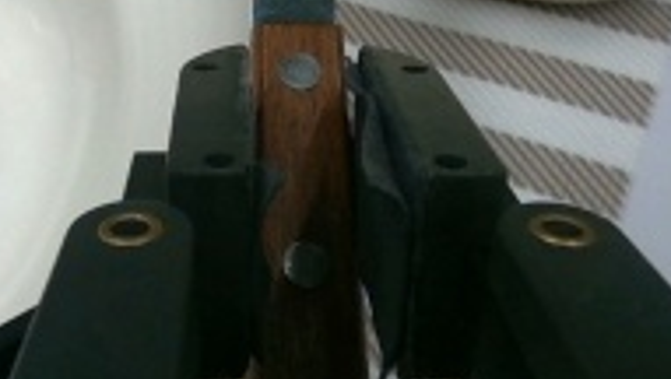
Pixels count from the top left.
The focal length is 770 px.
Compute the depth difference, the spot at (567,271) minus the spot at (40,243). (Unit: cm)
Approx. -7.1 cm
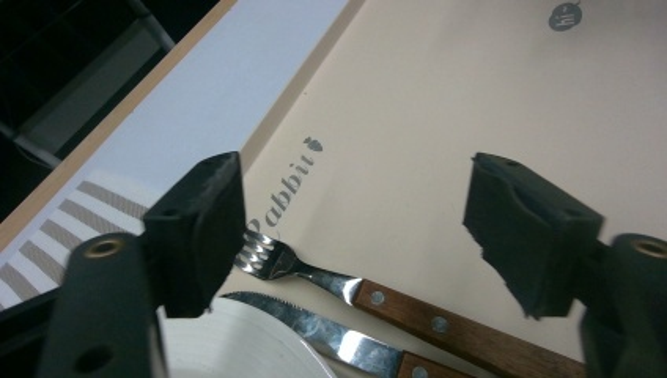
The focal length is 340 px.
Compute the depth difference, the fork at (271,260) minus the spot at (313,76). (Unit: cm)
Approx. -9.9 cm
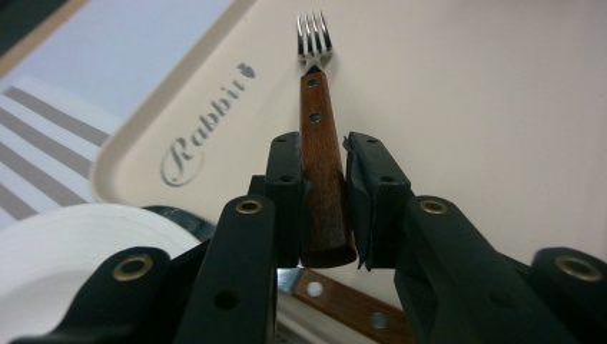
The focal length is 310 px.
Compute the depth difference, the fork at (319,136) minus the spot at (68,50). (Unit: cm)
Approx. -19.3 cm
